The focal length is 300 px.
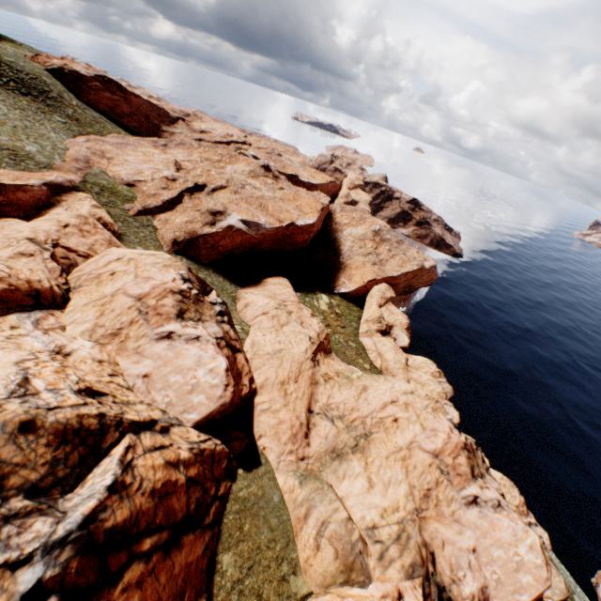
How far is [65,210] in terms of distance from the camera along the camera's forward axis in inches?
1168

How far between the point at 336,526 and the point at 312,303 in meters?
28.9

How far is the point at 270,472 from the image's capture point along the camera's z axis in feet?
68.1

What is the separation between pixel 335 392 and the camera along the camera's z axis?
27.9 m

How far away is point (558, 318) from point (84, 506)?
93821 millimetres

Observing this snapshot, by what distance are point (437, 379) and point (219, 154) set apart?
58318mm

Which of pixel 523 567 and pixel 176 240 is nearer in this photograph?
pixel 523 567

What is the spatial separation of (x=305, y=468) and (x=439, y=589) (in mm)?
10561

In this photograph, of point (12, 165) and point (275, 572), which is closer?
point (275, 572)

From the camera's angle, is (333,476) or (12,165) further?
(12,165)

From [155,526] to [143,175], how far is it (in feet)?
146

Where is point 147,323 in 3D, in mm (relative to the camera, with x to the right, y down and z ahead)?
(-10847, 1635, 21359)

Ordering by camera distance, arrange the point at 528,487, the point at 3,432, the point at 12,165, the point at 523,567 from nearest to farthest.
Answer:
the point at 3,432, the point at 523,567, the point at 12,165, the point at 528,487

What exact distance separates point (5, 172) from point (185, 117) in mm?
59622

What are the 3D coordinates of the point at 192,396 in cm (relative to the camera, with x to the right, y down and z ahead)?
(-700, 621, 1939)

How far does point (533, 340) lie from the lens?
6100 centimetres

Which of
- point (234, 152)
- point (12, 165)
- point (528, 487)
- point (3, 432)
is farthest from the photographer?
point (234, 152)

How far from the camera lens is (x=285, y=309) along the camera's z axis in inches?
1320

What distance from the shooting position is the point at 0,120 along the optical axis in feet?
122

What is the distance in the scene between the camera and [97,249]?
2730 centimetres

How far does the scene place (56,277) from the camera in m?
22.2

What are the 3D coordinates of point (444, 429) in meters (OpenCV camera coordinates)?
(11.92, 10.68, 24.86)

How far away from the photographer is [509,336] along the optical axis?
59.4 m
